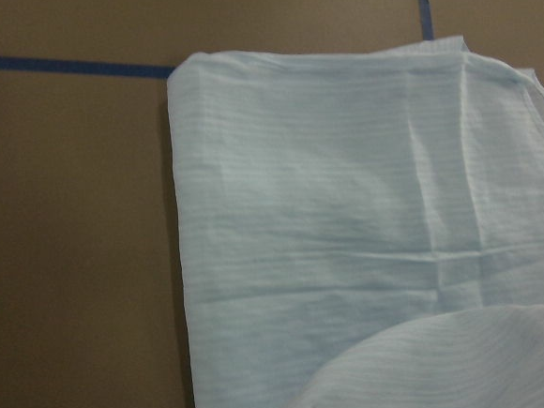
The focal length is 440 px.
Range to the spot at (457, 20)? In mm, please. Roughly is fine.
Roughly 375 millimeters from the viewpoint.
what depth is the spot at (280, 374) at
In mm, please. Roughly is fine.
It's about 275 millimeters away.
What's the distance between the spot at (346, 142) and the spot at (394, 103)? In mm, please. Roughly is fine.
The distance is about 51 millimeters.
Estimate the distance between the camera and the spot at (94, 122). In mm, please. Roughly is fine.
299 millimeters.
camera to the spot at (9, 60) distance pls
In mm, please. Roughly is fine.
It's 295 millimeters away.
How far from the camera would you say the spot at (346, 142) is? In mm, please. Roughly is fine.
About 320 millimeters.
